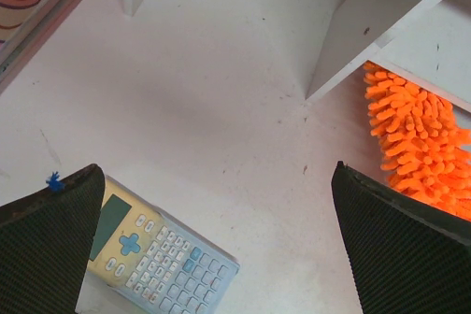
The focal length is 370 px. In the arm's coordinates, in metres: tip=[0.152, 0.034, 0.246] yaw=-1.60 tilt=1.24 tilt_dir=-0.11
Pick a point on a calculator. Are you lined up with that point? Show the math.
Calculator: pixel (170, 271)
Where the gripper would land if lowered vertically: (162, 225)
Gap right in the picture ≈ 0.010 m
Gap up in the picture ≈ -0.043 m
Picture right, in the arm's axes = (cos(yaw), sin(yaw)) = (cos(-1.60), sin(-1.60)) = (-0.029, -1.000)
Picture up, in the arm's axes = (-sin(yaw), cos(yaw)) = (1.000, -0.029)
Move = gap right × picture right + gap up × picture up = 0.010 × (-0.029, -1.000) + (-0.043) × (1.000, -0.029) = (-0.043, -0.009) m
Target = tip + move = (0.152, 0.034) + (-0.043, -0.009) = (0.109, 0.025) m
Length of the move = √((-0.043)² + (-0.009)²) = 0.044 m
Lined up (within 0.02 m)? 0.044 ≥ 0.02, so no
